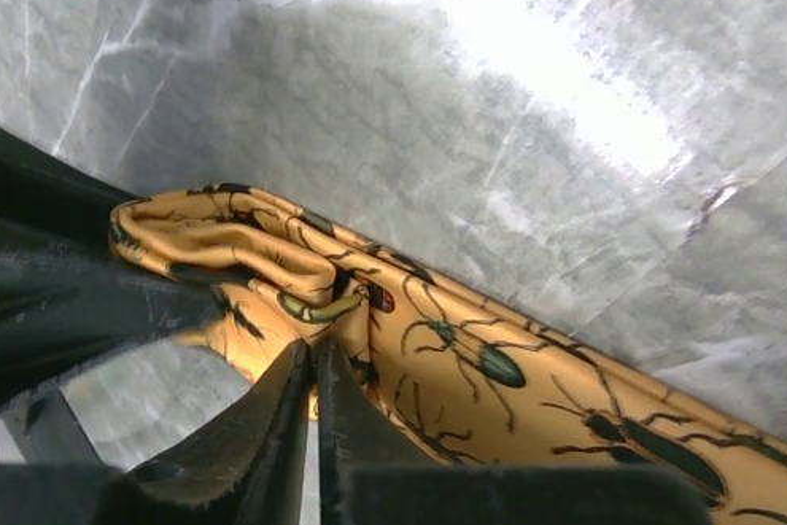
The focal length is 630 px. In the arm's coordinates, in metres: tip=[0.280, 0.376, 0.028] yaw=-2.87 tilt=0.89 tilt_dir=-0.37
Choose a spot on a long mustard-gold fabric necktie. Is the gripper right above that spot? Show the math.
Long mustard-gold fabric necktie: pixel (485, 385)
Where the gripper would land: (355, 335)
Gap right in the image ≈ 0.042 m
Gap up in the image ≈ 0.007 m, ignoring height (the point only appears below the landing spot because of the viewpoint)
Image right, in the arm's axes = (cos(yaw), sin(yaw)) = (cos(-2.87), sin(-2.87)) = (-0.963, -0.268)
Image up, in the arm's axes = (-sin(yaw), cos(yaw)) = (0.268, -0.963)
Move = gap right × image right + gap up × image up = 0.042 × (-0.963, -0.268) + 0.007 × (0.268, -0.963) = (-0.039, -0.018) m
Target = tip + move = (0.280, 0.376) + (-0.039, -0.018) = (0.241, 0.358) m
Length of the move = √((-0.039)² + (-0.018)²) = 0.043 m
Lined up (within 0.02 m)? 0.043 ≥ 0.02, so no
